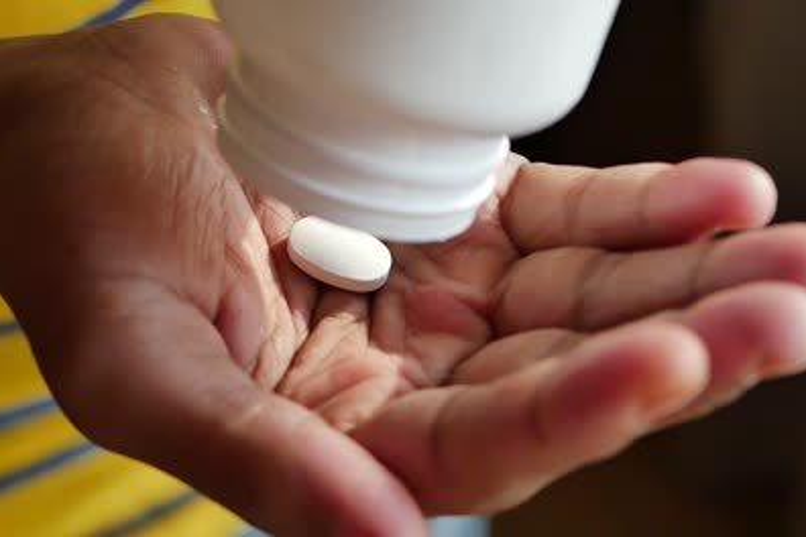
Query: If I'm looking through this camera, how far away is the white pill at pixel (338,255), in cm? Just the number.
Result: 40.3
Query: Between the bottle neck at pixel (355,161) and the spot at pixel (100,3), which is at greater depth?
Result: spot at pixel (100,3)
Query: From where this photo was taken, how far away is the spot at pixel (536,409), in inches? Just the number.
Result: 12.7
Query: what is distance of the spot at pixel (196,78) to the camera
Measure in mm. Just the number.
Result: 424
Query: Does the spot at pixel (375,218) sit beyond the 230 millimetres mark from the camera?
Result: Yes
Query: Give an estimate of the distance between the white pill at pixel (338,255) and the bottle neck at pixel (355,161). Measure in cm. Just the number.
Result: 5.7
